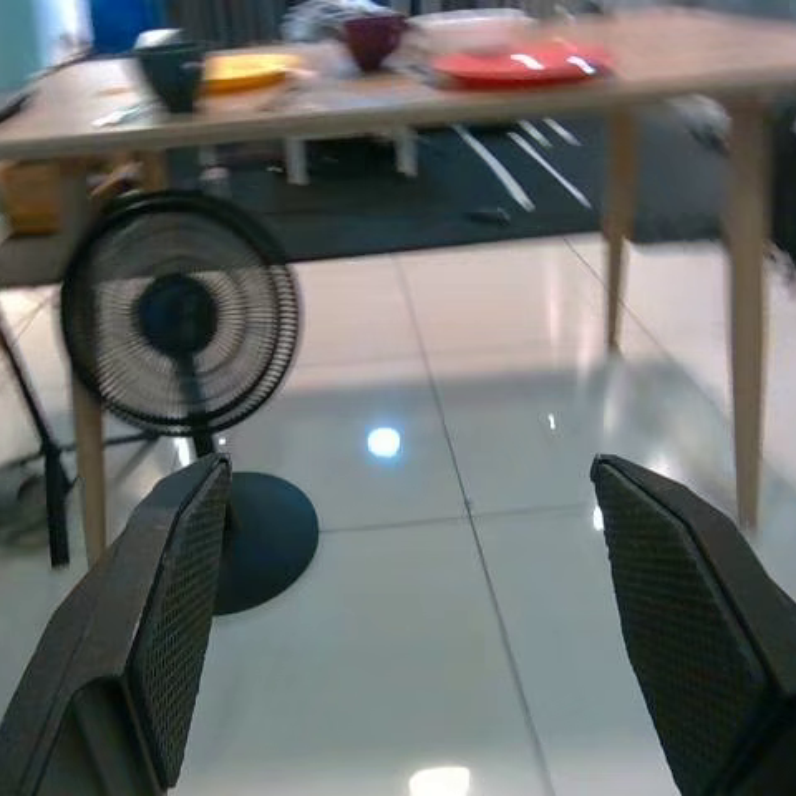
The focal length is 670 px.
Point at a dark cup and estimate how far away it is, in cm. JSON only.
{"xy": [373, 37], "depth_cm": 85.5}
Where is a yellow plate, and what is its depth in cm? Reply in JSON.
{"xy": [256, 70], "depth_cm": 83.0}
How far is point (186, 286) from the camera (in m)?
0.853
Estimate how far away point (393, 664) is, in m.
0.900
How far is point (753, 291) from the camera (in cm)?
88.1
